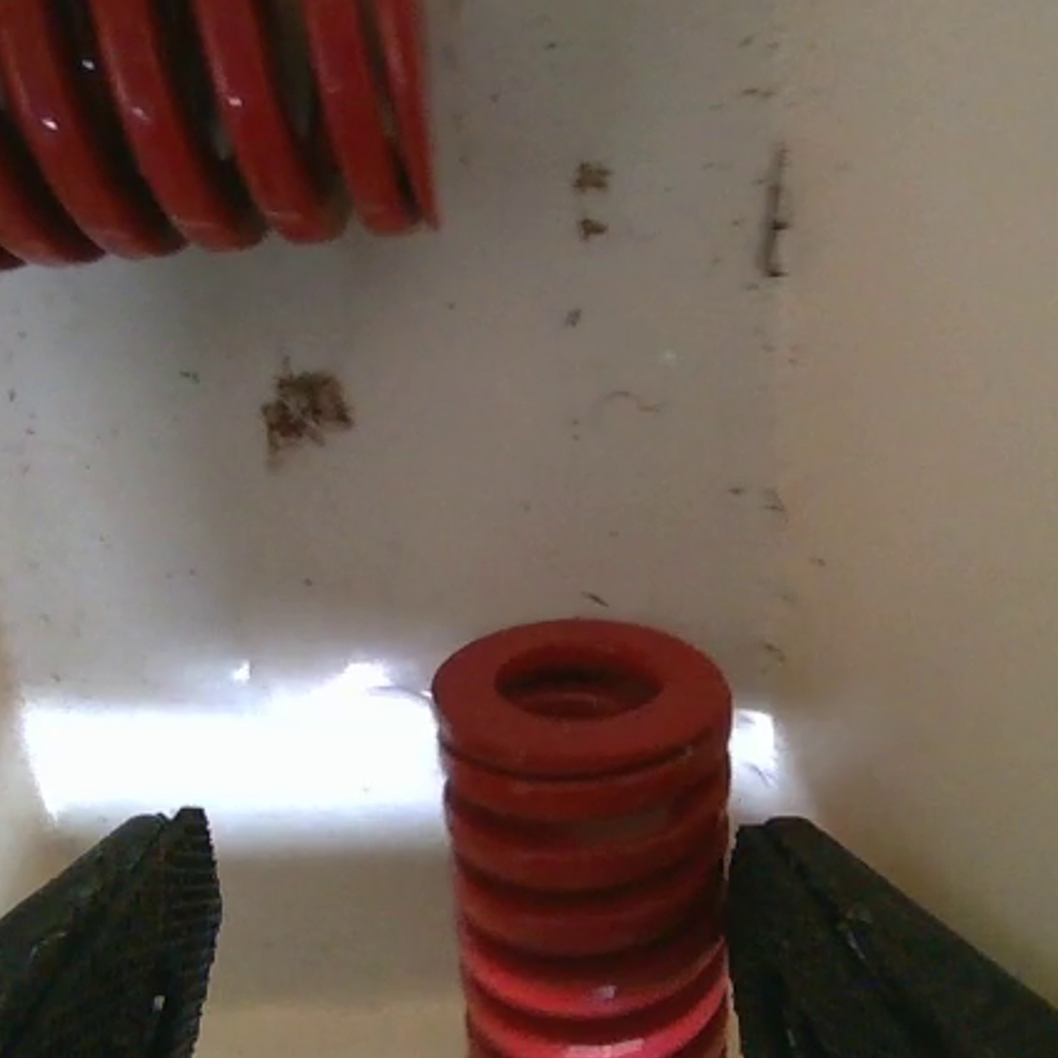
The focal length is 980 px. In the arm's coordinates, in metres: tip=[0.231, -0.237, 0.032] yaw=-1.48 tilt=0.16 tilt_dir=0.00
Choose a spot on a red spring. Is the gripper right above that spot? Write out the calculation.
Red spring: at (585, 729)
Spot straight below the gripper: (482, 873)
Offset right in the image ~ 0.010 m
Offset up in the image ~ 0.017 m
Image right, in the arm's axes = (cos(yaw), sin(yaw)) = (cos(-1.48), sin(-1.48)) = (0.091, -0.996)
Image up, in the arm's axes = (-sin(yaw), cos(yaw)) = (0.996, 0.091)
Move = offset right * image right + offset up * image up = 0.010 * (0.091, -0.996) + 0.017 * (0.996, 0.091) = (0.018, -0.008) m
Target = tip + move = (0.231, -0.237) + (0.018, -0.008) = (0.249, -0.245) m
Distance to move = sqrt(0.018**2 + (-0.008)**2) = 0.01970 m
Lined up (within 0.02 m)? 0.01970 < 0.02, so yes
